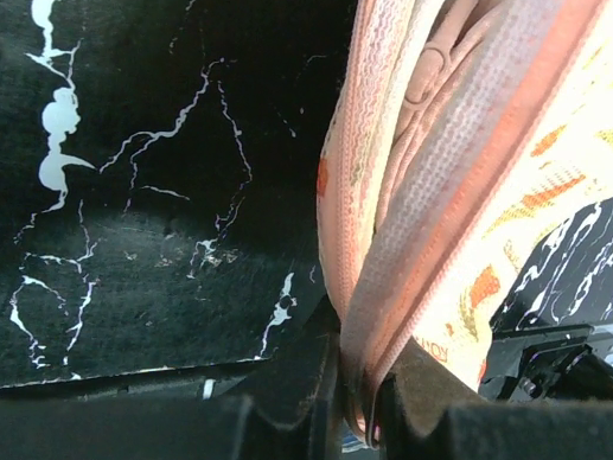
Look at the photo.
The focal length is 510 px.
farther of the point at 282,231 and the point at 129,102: point at 282,231
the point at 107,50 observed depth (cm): 14.3
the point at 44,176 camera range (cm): 15.0
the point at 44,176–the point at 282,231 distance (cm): 8.5
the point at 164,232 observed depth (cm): 17.7
